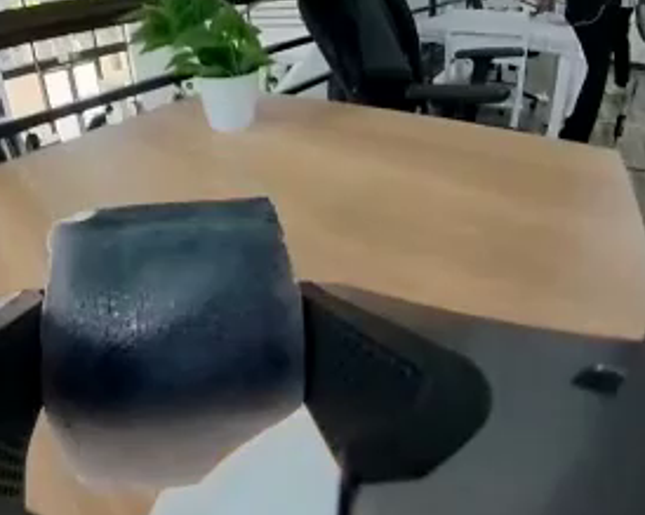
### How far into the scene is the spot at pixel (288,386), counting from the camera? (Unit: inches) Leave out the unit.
4.2

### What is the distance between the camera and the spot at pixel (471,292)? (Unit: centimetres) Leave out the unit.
32.4

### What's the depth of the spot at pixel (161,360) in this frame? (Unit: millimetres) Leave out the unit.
87

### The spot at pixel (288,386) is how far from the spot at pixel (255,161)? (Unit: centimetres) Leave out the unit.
41.6

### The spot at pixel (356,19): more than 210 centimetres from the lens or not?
No

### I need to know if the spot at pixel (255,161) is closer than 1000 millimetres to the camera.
Yes

